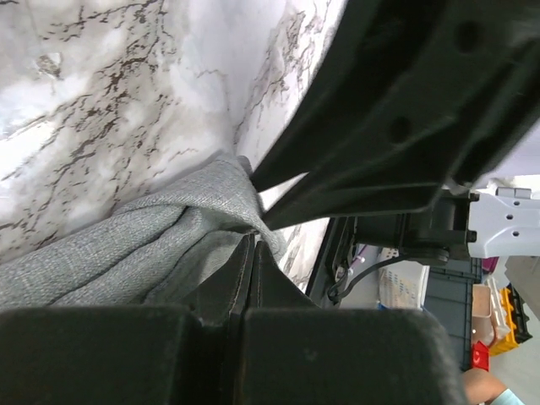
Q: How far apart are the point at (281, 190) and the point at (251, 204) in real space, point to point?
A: About 9.7 cm.
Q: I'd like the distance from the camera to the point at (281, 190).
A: About 24.9 cm.
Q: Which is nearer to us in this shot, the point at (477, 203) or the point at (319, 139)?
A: The point at (319, 139).
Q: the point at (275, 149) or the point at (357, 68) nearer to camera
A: The point at (357, 68).
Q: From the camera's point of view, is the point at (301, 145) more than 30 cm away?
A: No.
